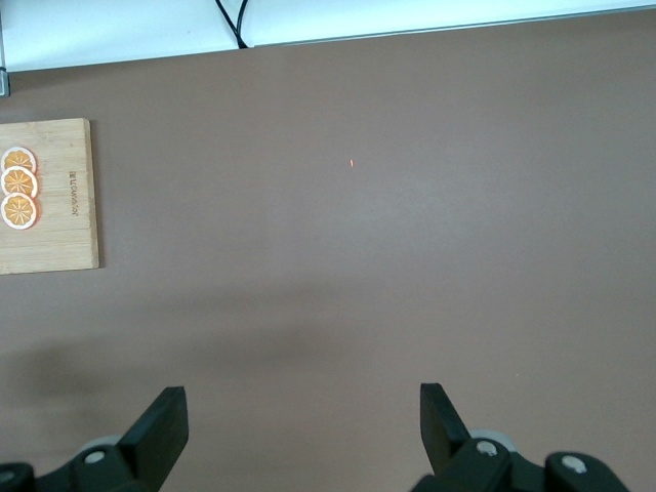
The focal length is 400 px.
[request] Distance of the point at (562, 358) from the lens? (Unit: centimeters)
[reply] 60.3cm.
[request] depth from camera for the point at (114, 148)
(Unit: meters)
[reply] 0.624m.
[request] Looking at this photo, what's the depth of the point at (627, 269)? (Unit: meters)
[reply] 0.594m.
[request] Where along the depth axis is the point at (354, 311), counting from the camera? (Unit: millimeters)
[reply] 615mm.
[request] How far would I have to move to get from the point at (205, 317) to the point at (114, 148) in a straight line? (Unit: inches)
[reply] 12.0in.
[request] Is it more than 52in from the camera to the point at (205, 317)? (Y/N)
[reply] N.
